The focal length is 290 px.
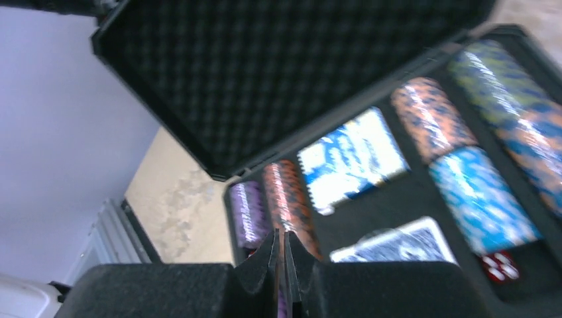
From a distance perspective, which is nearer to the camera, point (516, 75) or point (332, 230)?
point (516, 75)

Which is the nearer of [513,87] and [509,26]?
[513,87]

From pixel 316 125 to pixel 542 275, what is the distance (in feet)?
0.690

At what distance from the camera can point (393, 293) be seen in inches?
1.25

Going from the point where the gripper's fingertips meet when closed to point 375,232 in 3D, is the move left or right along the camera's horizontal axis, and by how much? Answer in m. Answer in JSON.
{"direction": "right", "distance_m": 0.075}

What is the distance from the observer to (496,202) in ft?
0.617

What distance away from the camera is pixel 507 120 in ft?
0.652

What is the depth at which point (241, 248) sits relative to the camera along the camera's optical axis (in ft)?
1.019

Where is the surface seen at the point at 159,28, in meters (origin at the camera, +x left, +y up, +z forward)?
(0.137, 0.146, 0.309)

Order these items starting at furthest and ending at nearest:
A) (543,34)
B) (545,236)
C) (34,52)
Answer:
(34,52)
(543,34)
(545,236)

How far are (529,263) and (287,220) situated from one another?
0.603 ft

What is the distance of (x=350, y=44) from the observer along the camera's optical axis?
0.932 ft

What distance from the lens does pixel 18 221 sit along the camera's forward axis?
534 millimetres

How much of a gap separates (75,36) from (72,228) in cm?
39.1

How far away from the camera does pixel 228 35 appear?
0.305 meters

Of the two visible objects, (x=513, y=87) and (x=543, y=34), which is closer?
(x=513, y=87)

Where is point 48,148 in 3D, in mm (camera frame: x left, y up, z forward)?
(428, 25, 512)

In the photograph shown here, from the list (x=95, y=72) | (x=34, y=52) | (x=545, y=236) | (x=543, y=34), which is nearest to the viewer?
(x=545, y=236)

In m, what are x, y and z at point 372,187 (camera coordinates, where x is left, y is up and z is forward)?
(-0.075, -0.022, 0.250)

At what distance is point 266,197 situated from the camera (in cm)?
31.9

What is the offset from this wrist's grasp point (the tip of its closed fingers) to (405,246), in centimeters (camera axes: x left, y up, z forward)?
(-9.3, -2.7, 7.1)

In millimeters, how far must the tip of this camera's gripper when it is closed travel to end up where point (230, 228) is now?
202

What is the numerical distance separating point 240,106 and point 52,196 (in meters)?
0.472

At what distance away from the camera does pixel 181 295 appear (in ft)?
0.103

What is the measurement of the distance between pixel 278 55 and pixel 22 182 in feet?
1.733

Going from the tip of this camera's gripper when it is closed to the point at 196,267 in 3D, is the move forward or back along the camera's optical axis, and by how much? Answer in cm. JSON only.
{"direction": "back", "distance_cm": 11.2}

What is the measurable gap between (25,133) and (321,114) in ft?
1.671
